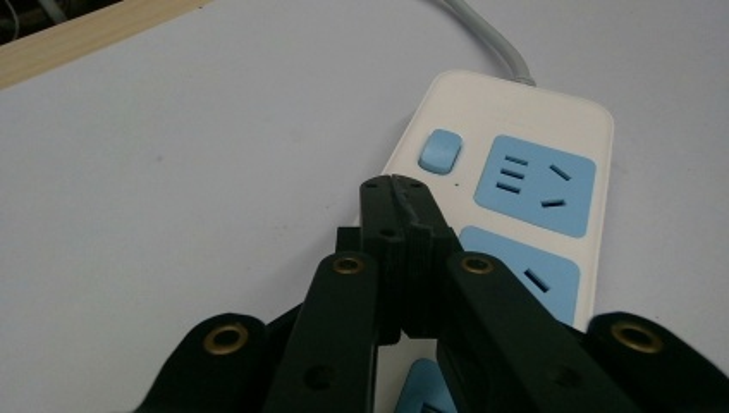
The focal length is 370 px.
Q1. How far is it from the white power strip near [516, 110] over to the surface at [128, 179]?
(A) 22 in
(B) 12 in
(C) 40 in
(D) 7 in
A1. D

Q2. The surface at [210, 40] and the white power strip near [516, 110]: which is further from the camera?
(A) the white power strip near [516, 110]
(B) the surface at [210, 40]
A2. B

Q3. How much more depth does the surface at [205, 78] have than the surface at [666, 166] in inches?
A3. 2 in

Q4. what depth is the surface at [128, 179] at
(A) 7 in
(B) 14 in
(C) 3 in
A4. A

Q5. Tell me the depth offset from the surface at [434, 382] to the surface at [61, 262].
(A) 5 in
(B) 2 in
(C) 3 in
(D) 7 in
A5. B

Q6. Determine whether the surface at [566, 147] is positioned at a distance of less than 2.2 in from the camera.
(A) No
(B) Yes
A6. A

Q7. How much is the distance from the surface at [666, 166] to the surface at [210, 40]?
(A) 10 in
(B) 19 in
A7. A

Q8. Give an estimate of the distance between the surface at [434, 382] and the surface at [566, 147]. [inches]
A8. 4 in

